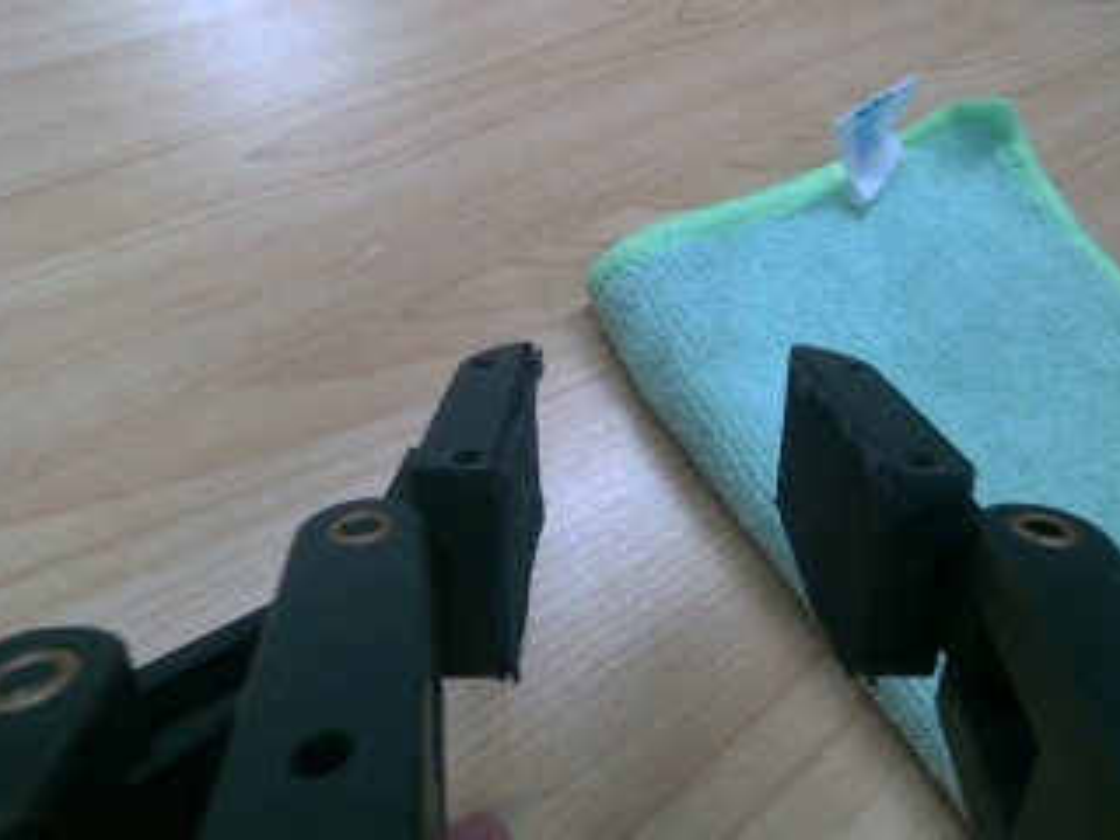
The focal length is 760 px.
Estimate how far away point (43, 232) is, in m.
0.153
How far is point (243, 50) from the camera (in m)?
0.185
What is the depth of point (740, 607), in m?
0.141
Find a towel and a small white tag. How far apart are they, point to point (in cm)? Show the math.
Towel: at (950, 281), depth ≈ 17.9 cm
Small white tag: at (866, 138), depth ≈ 17.1 cm
Gap in the image plane ≈ 3.8 cm
Depth gap = 17.9 - 17.1 = 0.8 cm
Total distance = √(gap in the image plane² + depth gap²) = √(3.8² + 0.8²) = 3.9 cm
